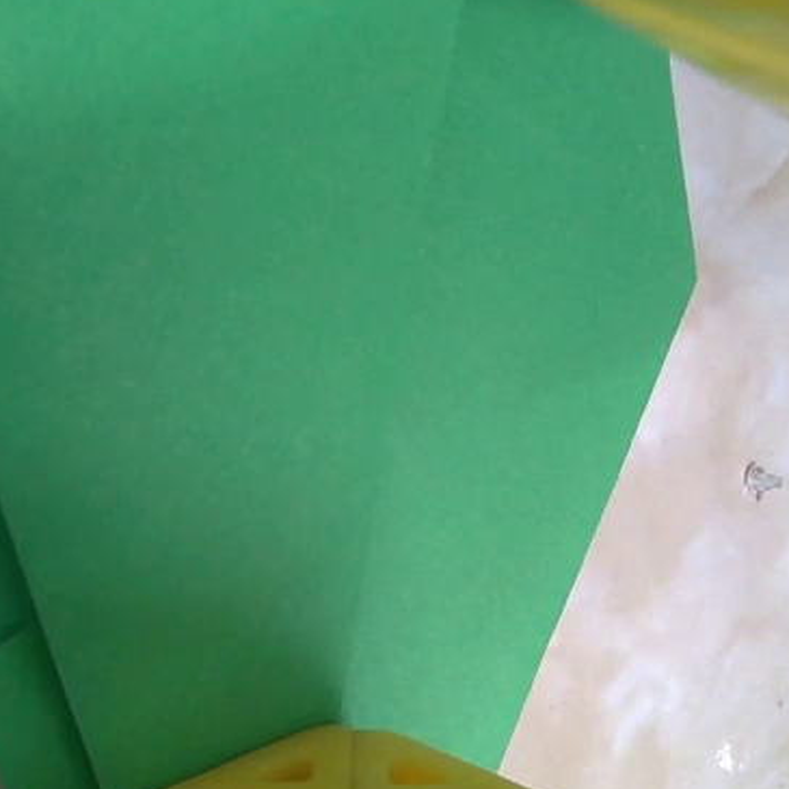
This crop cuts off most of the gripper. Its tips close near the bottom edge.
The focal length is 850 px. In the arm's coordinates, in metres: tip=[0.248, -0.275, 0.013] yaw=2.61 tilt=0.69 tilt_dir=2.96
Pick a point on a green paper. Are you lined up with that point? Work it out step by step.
Green paper: pixel (256, 489)
Going straight down, the gripper lands at: (340, 764)
Error right in the picture ~ -0.010 m
Error up in the picture ~ 0.033 m
Picture right, in the arm's axes = (cos(yaw), sin(yaw)) = (cos(2.61), sin(2.61)) = (-0.862, 0.507)
Picture up, in the arm's axes = (-sin(yaw), cos(yaw)) = (-0.507, -0.862)
Move = error right * picture right + error up * picture up = -0.010 * (-0.862, 0.507) + 0.033 * (-0.507, -0.862) = (-0.008, -0.034) m
Target = tip + move = (0.248, -0.275) + (-0.008, -0.034) = (0.240, -0.309) m
Length of the move = sqrt((-0.008)**2 + (-0.034)**2) = 0.035 m
Lined up (within 0.02 m)? 0.035 >= 0.02, so no
